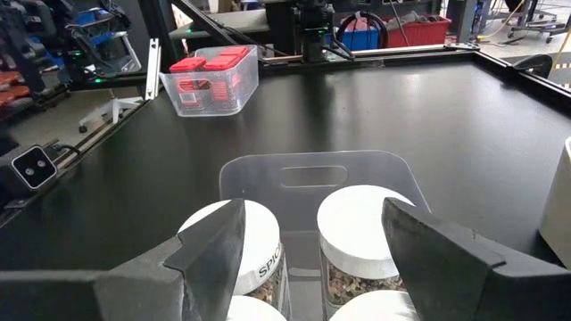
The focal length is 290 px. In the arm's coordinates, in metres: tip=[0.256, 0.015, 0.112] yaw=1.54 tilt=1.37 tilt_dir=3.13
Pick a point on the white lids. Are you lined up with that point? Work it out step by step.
White lids: pixel (358, 229)
Going straight down, the gripper lands at: (319, 237)
Offset right in the image ≈ 0.016 m
Offset up in the image ≈ 0.002 m
Image right, in the arm's axes = (cos(yaw), sin(yaw)) = (cos(1.54), sin(1.54)) = (0.031, 1.000)
Image up, in the arm's axes = (-sin(yaw), cos(yaw)) = (-1.000, 0.031)
Move = offset right · image right + offset up · image up = 0.016 · (0.031, 1.000) + 0.002 · (-1.000, 0.031) = (-0.002, 0.016) m
Goal = tip + move = (0.256, 0.015) + (-0.002, 0.016) = (0.254, 0.031) m
Distance to move = √((-0.002)² + 0.016²) = 0.016 m
Lined up (within 0.02 m)? 0.016 < 0.02, so yes
